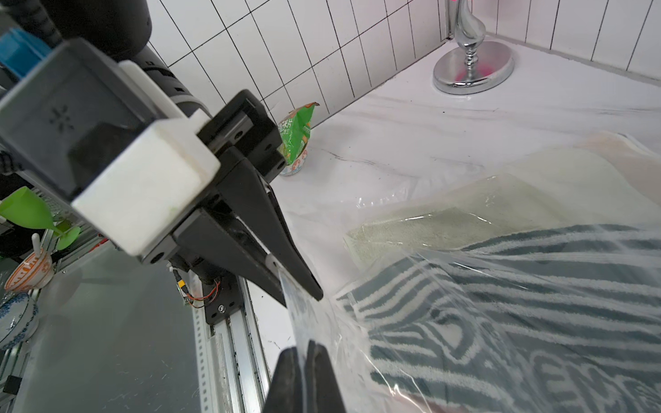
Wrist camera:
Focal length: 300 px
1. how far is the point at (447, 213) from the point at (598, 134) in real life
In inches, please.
Best guess: 9.9 inches.
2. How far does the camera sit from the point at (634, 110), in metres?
That's 0.508 metres.
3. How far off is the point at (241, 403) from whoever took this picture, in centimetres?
Somewhere near 41.3 centimetres.
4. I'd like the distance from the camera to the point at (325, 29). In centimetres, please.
Estimated at 69.8 centimetres.
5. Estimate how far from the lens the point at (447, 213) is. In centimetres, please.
I'd estimate 49.8 centimetres.
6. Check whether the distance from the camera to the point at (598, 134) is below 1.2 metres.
yes
